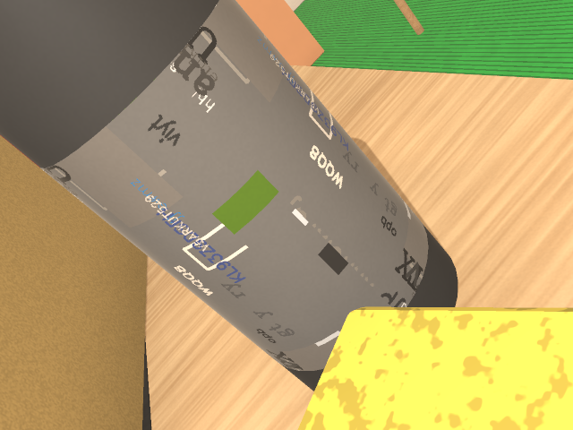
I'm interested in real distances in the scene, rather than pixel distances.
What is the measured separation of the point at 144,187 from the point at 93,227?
0.592 ft

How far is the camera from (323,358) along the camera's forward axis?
0.14 metres

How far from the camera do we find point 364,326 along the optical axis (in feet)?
0.37

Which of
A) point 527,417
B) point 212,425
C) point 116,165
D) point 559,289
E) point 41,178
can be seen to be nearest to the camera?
point 527,417

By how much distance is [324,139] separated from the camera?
0.13 metres

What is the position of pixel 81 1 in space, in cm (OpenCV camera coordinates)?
(-3.3, -3.5, 9.7)

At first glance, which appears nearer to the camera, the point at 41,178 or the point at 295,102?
the point at 295,102

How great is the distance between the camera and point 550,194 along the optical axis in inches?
6.07

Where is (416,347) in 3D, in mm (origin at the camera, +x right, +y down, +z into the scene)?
(22, 22, 102)

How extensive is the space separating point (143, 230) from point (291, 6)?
335.3 centimetres

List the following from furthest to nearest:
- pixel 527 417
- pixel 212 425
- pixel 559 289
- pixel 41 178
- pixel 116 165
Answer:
pixel 41 178, pixel 212 425, pixel 559 289, pixel 116 165, pixel 527 417

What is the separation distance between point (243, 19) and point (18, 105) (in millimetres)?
45

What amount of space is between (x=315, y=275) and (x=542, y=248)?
0.191 feet

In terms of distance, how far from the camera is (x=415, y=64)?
6.229 ft

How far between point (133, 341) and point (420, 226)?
0.457ft

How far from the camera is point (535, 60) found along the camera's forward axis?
1481 mm

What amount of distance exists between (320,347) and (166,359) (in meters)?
0.11

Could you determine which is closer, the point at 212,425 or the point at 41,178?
the point at 212,425

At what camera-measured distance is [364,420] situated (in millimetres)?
98

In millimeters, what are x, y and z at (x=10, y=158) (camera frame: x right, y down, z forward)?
(-121, -25, 262)

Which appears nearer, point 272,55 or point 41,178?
point 272,55

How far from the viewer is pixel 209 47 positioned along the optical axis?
0.11 m

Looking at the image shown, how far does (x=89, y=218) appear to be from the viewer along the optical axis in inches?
11.22
